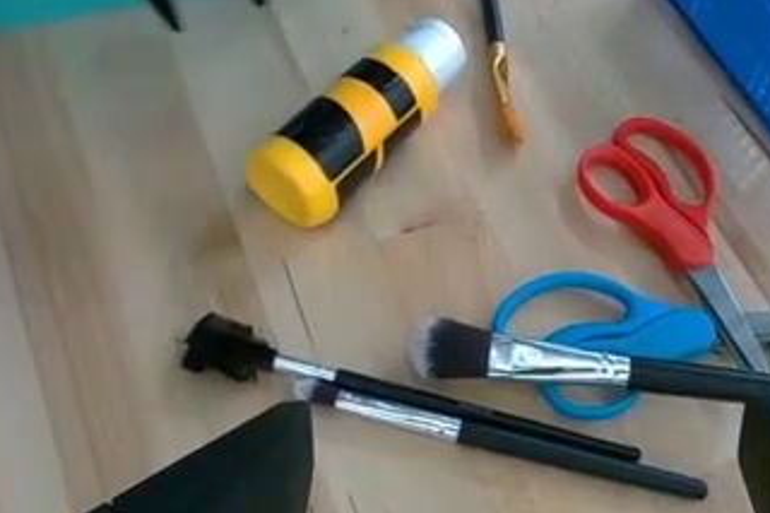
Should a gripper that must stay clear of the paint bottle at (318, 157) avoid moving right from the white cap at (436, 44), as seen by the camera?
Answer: no
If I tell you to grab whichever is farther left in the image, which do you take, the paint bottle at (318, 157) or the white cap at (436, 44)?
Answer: the paint bottle
